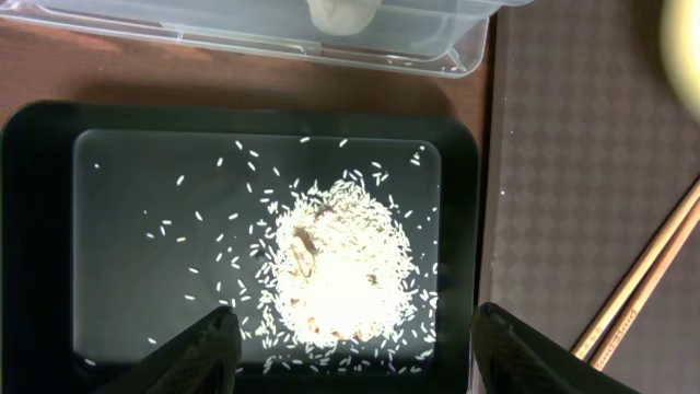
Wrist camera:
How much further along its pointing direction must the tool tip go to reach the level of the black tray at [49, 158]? 13.3 cm.
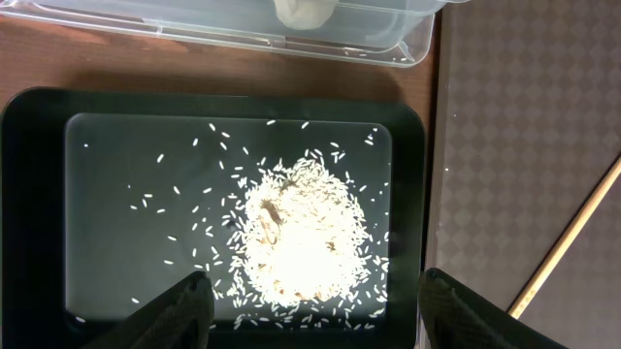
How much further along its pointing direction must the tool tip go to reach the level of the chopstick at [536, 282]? 12.3 cm.
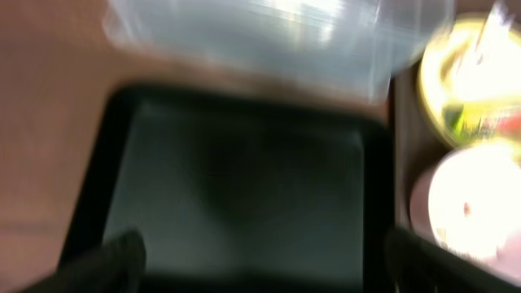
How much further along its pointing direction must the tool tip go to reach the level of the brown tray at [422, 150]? 19.6 cm.
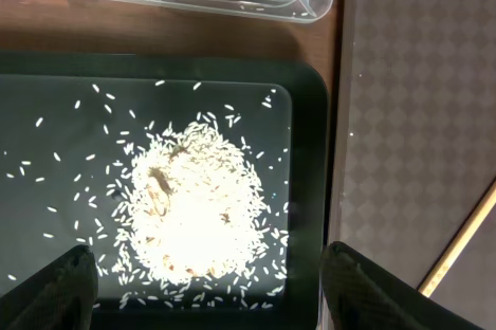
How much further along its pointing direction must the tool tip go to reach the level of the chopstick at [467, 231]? 13.2 cm.
